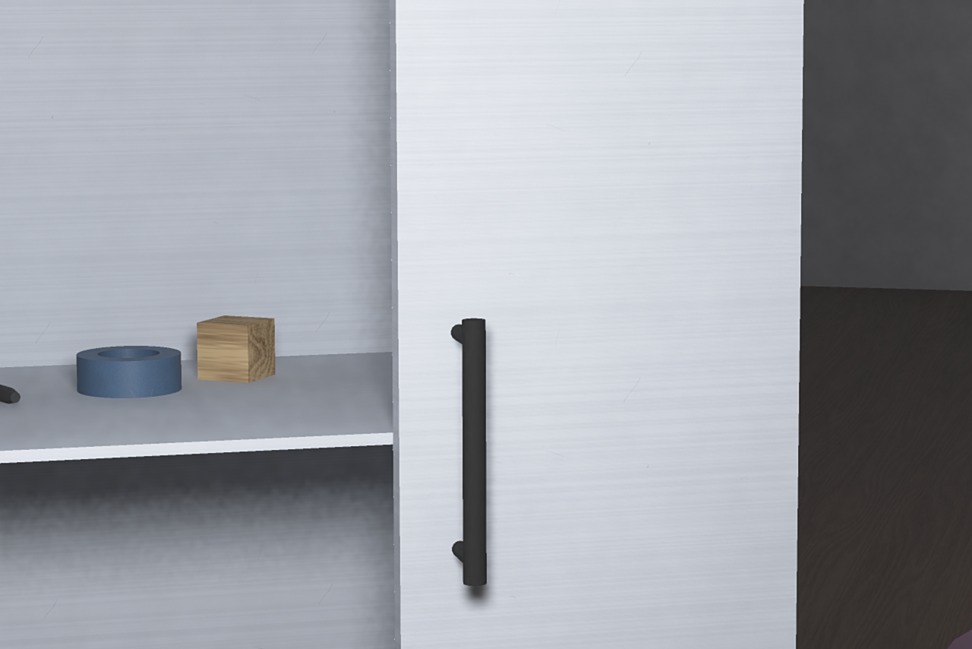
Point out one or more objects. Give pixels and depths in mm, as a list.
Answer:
- block [235, 349]: 1513 mm

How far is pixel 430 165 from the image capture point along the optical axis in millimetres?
1336

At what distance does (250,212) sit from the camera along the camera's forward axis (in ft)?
5.214

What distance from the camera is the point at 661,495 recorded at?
138.6cm

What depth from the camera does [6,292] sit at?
1563mm

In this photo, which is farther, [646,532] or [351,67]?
[351,67]

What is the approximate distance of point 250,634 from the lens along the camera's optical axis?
5.321ft

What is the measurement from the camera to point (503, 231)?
1349 mm

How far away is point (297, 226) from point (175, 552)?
194 mm

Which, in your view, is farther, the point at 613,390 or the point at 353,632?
the point at 353,632

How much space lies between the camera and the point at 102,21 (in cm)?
155.6

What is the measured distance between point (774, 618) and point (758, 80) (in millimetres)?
263

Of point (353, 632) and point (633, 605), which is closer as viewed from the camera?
point (633, 605)

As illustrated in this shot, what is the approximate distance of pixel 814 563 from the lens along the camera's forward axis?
244.6 centimetres

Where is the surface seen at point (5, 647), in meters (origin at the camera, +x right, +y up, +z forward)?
(-0.266, -0.178, 1.589)

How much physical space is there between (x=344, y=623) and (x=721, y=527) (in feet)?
1.037

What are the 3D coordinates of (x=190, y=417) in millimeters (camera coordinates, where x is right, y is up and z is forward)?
(-145, -46, 1408)

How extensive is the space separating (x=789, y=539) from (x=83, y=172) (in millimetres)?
442
